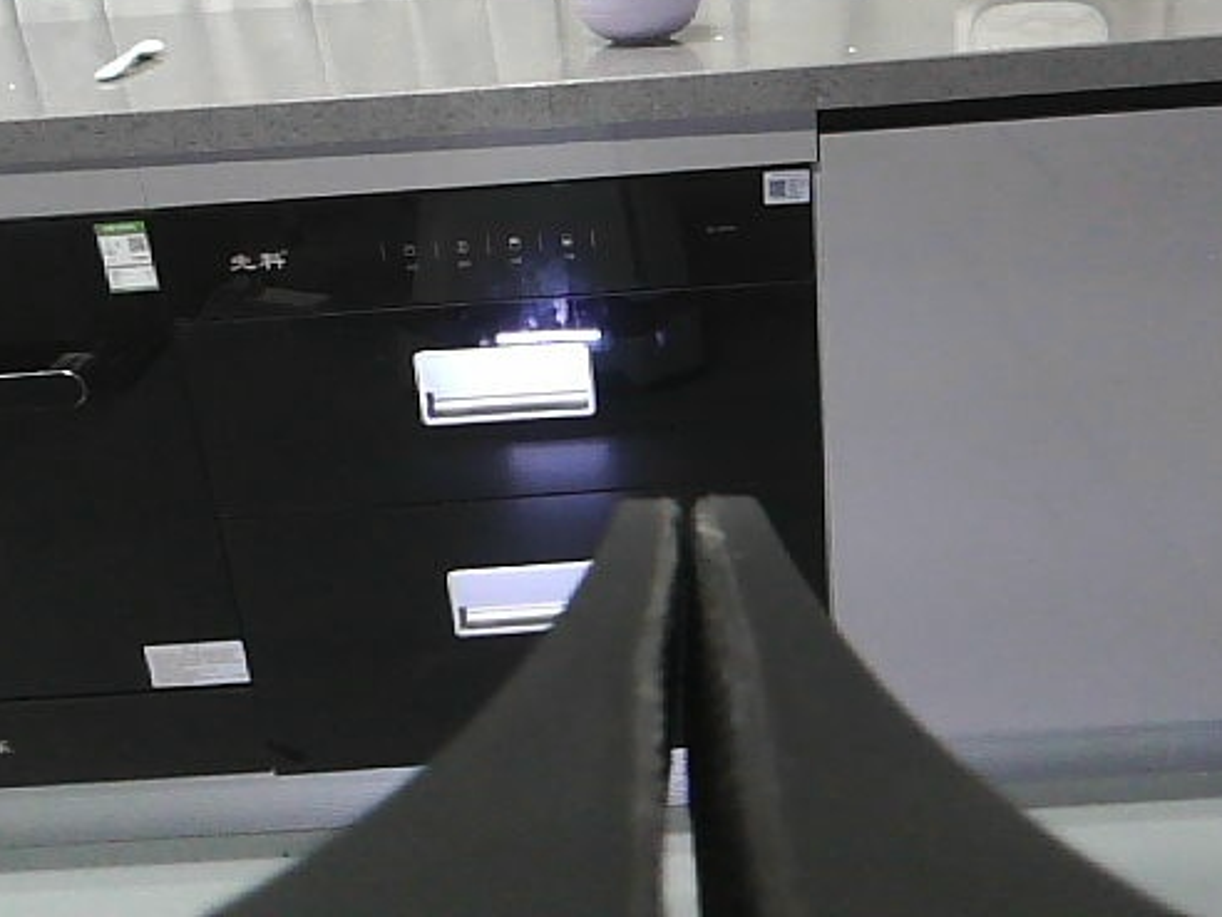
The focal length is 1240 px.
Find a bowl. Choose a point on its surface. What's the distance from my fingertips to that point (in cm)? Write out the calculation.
Where the fingertips would meet: at (690, 595), depth ≈ 12.0 cm
Bowl: at (649, 3), depth ≈ 114.2 cm
Ahead = object depth - fingertip depth = 114.2 - 12.0 = 102.2 cm
Right of the fingertips ≈ -3.7 cm
Down from the fingertips ≈ -29.1 cm
Straight-line distance = √(ahead² + right² + down²) = √(102.2² + (-3.7)² + (-29.1)²) = 106.3 cm
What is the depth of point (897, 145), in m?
1.07
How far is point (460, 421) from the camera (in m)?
1.18
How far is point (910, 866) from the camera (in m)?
0.06
